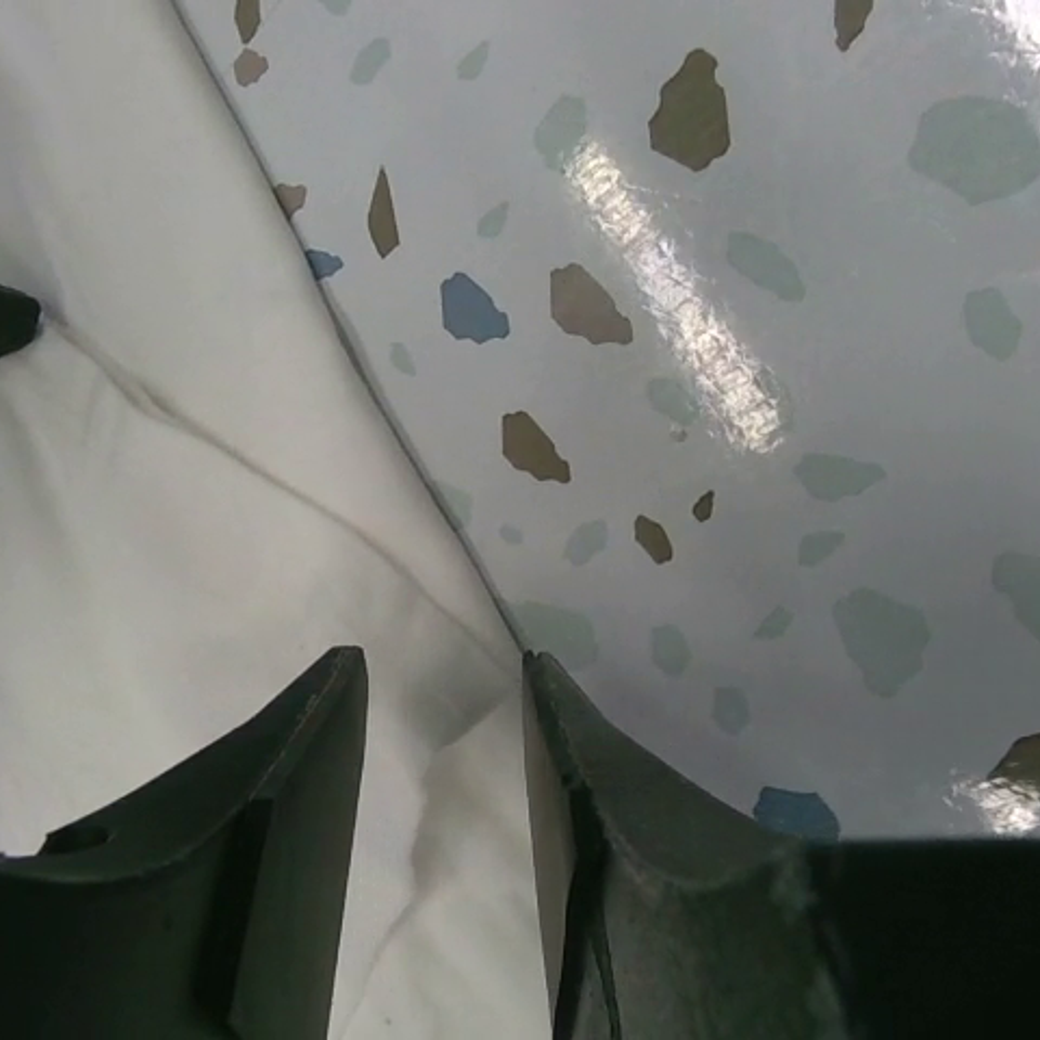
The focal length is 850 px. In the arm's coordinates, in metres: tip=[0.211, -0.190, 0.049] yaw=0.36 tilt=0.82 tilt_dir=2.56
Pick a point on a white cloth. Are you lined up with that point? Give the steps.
White cloth: at (118, 531)
Where the gripper would land if lowered vertically: (551, 607)
Offset right in the image ~ -0.135 m
Offset up in the image ~ 0.002 m
Image right, in the arm's axes = (cos(yaw), sin(yaw)) = (cos(0.36), sin(0.36)) = (0.936, 0.352)
Image up, in the arm's axes = (-sin(yaw), cos(yaw)) = (-0.352, 0.936)
Move = offset right * image right + offset up * image up = -0.135 * (0.936, 0.352) + 0.002 * (-0.352, 0.936) = (-0.127, -0.046) m
Goal = tip + move = (0.211, -0.190) + (-0.127, -0.046) = (0.084, -0.236) m
Distance to move = sqrt((-0.127)**2 + (-0.046)**2) = 0.135 m
Lined up (within 0.02 m)? 0.135 >= 0.02, so no
